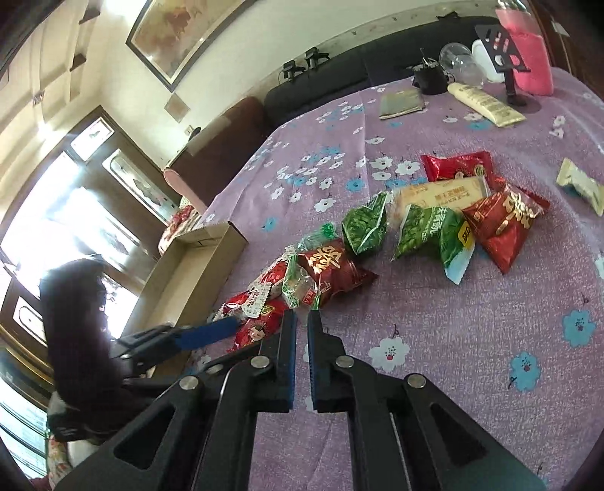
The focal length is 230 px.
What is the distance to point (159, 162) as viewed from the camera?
270.3cm

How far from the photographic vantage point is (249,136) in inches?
59.67

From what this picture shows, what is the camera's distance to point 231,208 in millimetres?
416

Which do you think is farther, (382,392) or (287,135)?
(287,135)

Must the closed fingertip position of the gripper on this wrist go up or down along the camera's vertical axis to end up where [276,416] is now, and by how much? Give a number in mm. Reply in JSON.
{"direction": "down", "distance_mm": 78}

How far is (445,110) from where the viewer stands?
0.778 ft

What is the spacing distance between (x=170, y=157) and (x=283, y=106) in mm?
2073

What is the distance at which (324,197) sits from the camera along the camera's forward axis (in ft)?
0.872

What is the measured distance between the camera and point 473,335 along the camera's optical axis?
10.0cm

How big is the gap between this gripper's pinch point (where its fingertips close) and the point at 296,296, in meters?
0.039

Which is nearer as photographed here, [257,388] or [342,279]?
[257,388]

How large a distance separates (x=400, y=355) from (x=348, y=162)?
0.243 metres

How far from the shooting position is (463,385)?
87 mm

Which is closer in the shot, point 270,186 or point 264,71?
point 270,186

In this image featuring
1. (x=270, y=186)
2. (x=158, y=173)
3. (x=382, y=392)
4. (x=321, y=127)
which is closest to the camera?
(x=382, y=392)

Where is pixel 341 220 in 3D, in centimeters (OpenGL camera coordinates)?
(4.1, 3.5, -22.7)

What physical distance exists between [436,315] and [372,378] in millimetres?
80

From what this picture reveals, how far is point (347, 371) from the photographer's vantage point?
7.4 cm

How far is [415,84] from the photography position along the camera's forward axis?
1.038 ft

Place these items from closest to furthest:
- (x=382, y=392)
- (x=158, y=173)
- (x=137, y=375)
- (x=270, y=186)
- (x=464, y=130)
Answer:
(x=382, y=392) → (x=137, y=375) → (x=464, y=130) → (x=270, y=186) → (x=158, y=173)

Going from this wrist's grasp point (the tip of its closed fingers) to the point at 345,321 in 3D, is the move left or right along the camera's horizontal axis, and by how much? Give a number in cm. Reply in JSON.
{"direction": "right", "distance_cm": 3.1}

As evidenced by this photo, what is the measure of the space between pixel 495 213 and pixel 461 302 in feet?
0.199

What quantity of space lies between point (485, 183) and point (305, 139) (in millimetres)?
392

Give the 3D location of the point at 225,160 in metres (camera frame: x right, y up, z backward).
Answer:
(-0.486, 0.628, -1.389)

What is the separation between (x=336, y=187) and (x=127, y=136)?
3579 mm

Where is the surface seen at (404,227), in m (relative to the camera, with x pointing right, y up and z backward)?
(0.076, 0.021, -0.156)

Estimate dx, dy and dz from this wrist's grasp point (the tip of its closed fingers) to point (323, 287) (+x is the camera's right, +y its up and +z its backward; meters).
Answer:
(0.015, 0.015, -0.028)
